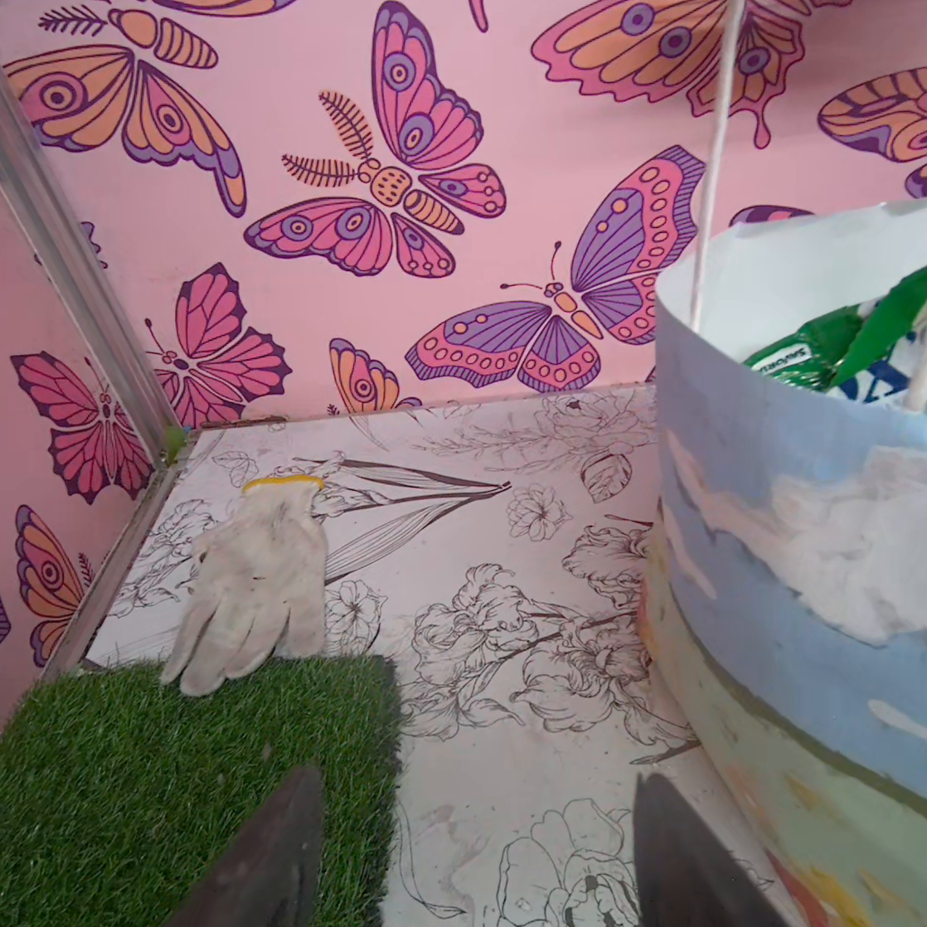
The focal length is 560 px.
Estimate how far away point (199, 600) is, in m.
0.44
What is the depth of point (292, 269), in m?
0.54
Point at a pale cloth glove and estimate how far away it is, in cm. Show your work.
Position in the image: (253, 613)
Edge pixels: (193, 585), (323, 588)
Size in the image = sqrt((323 - 193)^2 + (588 - 585)^2) = 130 px
Actual size: about 10.2 cm
Depth = focal length * actual size / size in the image = 560 * 10.2 / 130 = 43.9 cm
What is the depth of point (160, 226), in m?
0.51
